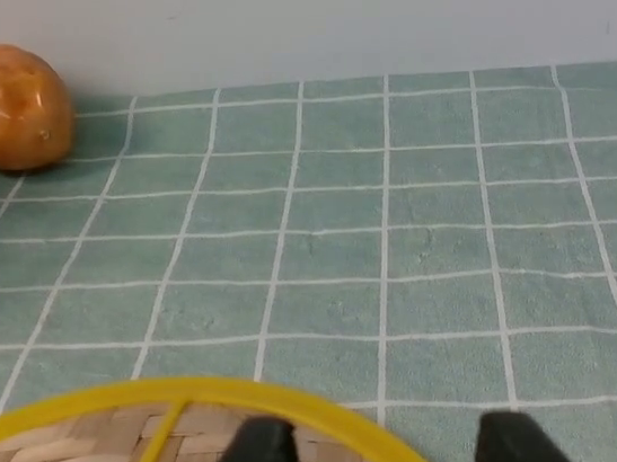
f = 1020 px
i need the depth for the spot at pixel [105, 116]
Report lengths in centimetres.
58.0cm from the camera.

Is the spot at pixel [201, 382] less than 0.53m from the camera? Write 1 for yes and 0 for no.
1

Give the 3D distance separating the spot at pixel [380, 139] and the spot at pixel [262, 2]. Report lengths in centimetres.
Roughly 10.4cm.

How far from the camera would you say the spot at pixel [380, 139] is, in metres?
That's 0.528m.

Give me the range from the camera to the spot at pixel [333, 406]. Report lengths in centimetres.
It's roughly 35.1cm from the lens.

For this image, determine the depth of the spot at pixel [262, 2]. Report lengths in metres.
The spot at pixel [262, 2] sits about 0.558m away.

